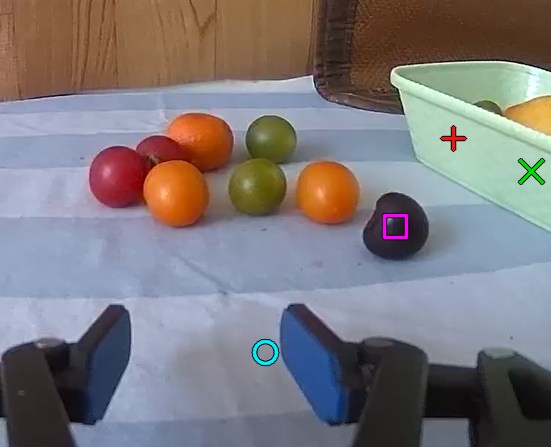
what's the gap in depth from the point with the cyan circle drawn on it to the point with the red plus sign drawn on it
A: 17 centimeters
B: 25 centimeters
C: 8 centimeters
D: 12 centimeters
D
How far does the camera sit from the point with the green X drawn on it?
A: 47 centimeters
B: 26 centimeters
B
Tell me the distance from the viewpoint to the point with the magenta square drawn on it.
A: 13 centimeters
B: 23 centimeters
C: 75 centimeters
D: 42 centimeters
B
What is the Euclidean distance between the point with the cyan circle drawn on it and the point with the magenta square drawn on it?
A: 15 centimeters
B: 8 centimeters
B
